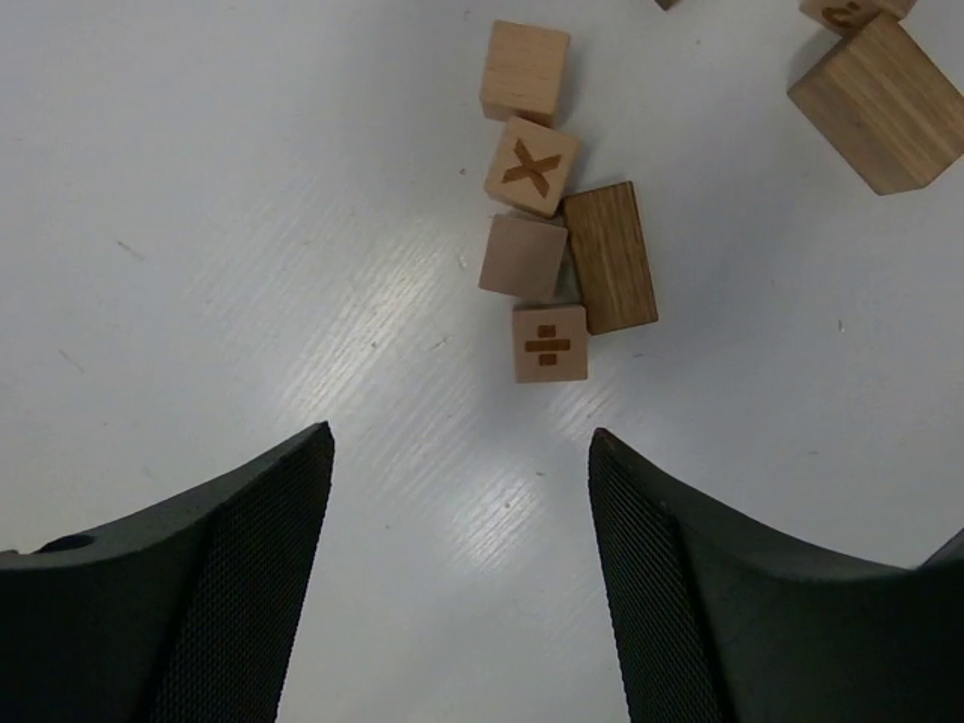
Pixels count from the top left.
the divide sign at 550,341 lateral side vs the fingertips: Right
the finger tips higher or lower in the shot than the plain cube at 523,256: Lower
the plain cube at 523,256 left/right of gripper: Right
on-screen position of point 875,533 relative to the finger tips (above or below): Below
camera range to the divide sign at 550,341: 24.1cm
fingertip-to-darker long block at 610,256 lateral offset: Right 5.9cm
